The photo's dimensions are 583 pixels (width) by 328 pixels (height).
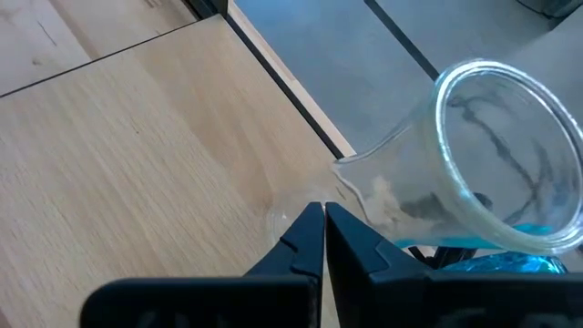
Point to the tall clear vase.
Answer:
[474,154]

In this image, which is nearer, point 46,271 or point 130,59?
point 46,271

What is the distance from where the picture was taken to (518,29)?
194.9cm

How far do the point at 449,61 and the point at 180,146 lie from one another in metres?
1.82

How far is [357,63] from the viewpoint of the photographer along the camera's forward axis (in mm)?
1443

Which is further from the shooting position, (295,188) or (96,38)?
(96,38)

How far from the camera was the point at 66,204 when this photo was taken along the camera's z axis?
0.16 meters

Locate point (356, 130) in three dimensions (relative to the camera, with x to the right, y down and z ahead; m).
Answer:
(0.263, -0.148, 1.311)

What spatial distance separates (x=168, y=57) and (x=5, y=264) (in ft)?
0.49

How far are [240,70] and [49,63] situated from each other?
5.83 inches

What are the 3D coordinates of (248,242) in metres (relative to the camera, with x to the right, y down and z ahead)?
(-0.030, 0.048, 0.181)

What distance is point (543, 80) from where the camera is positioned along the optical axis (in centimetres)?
186.3

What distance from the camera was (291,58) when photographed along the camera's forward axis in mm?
1341

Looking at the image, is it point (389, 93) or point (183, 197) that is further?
point (389, 93)

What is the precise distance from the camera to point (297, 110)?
22.0cm

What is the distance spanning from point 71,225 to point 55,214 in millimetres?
10

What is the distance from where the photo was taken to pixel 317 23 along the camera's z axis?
145.6 centimetres

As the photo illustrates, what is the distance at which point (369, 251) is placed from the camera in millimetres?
68
